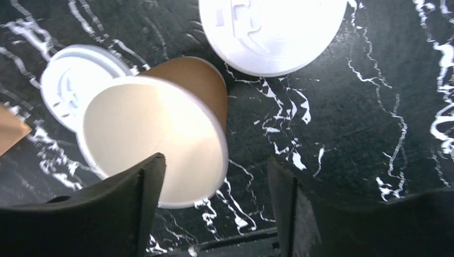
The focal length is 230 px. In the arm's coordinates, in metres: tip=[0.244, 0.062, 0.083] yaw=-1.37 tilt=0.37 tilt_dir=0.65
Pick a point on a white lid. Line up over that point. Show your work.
White lid: pixel (269, 35)
Spot straight below the gripper: (215, 158)
Offset right in the picture ≈ 0.028 m
Offset up in the picture ≈ 0.070 m
Picture right, in the arm's axes = (cos(yaw), sin(yaw)) = (cos(-1.37), sin(-1.37)) = (0.199, -0.980)
Picture up, in the arm's axes = (-sin(yaw), cos(yaw)) = (0.980, 0.199)
Move = offset right × picture right + offset up × picture up = 0.028 × (0.199, -0.980) + 0.070 × (0.980, 0.199) = (0.074, -0.014) m
Goal = tip + move = (0.244, 0.062) + (0.074, -0.014) = (0.318, 0.048) m
Distance to move = √(0.074² + (-0.014)²) = 0.075 m
Already lined up (within 0.02 m)? 0.075 ≥ 0.02, so no
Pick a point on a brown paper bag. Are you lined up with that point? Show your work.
Brown paper bag: pixel (14, 129)
Spot straight below the gripper: (215, 158)
Offset right in the picture ≈ -0.246 m
Offset up in the picture ≈ -0.042 m (as if seen from straight overhead; perspective puts the point's pixel above the landing spot)
Picture right, in the arm's axes = (cos(yaw), sin(yaw)) = (cos(-1.37), sin(-1.37)) = (0.199, -0.980)
Picture up, in the arm's axes = (-sin(yaw), cos(yaw)) = (0.980, 0.199)
Move = offset right × picture right + offset up × picture up = -0.246 × (0.199, -0.980) + (-0.042) × (0.980, 0.199) = (-0.090, 0.233) m
Goal = tip + move = (0.244, 0.062) + (-0.090, 0.233) = (0.154, 0.295) m
Distance to move = √((-0.090)² + 0.233²) = 0.250 m
Lined up (within 0.02 m)? 0.250 ≥ 0.02, so no
